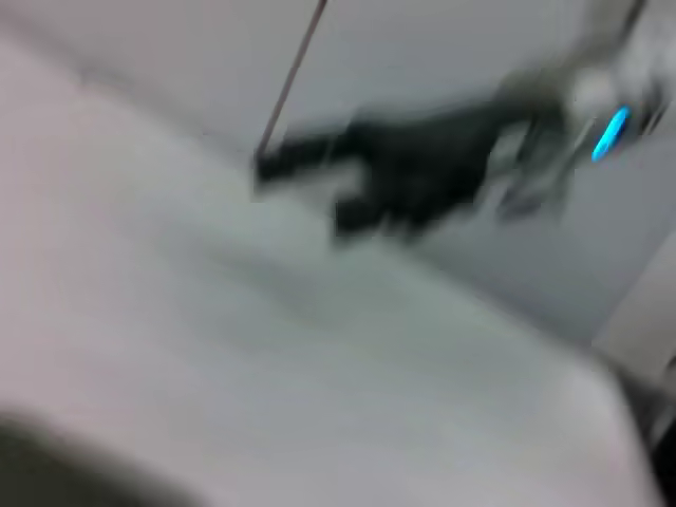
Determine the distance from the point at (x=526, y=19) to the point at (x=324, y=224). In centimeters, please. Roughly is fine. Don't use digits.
twenty-three centimetres

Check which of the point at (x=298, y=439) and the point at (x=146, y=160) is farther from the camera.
the point at (x=146, y=160)

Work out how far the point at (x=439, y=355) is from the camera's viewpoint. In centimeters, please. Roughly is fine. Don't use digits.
forty-one centimetres

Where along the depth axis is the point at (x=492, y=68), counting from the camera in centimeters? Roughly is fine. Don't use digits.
fifty-three centimetres

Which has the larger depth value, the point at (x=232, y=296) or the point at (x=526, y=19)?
the point at (x=526, y=19)

